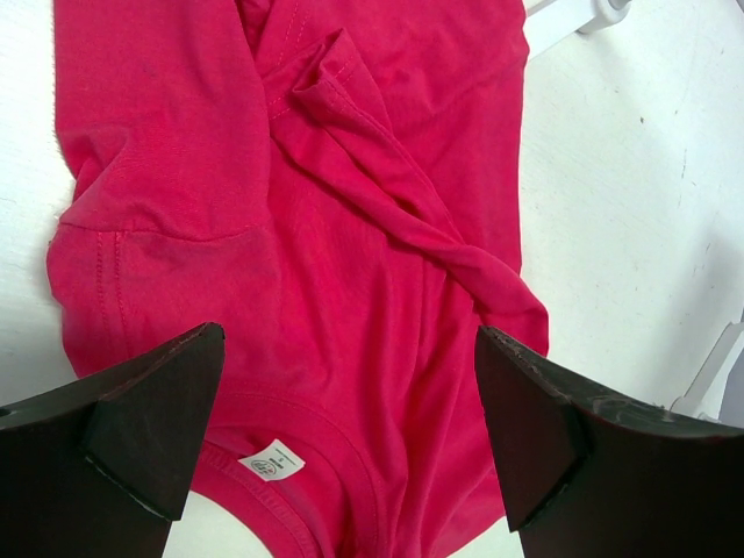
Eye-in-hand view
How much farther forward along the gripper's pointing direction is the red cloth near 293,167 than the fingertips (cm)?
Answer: Estimated 13.6 centimetres.
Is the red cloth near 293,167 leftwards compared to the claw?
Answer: yep
